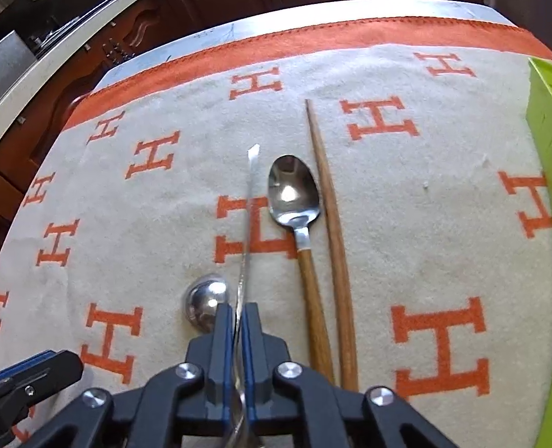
what depth is the wooden-handled steel spoon at pixel (296, 198) at
(Unit: inches) Just the number.
Answer:
6.3
How long would a straight line from the wooden-handled steel spoon at pixel (296, 198) to point (187, 13) be? (Unit: inches) Just the number.
Answer:
38.5
Camera-to-point (230, 72) range? (Unit: inches) Just the number.
Answer:
10.5
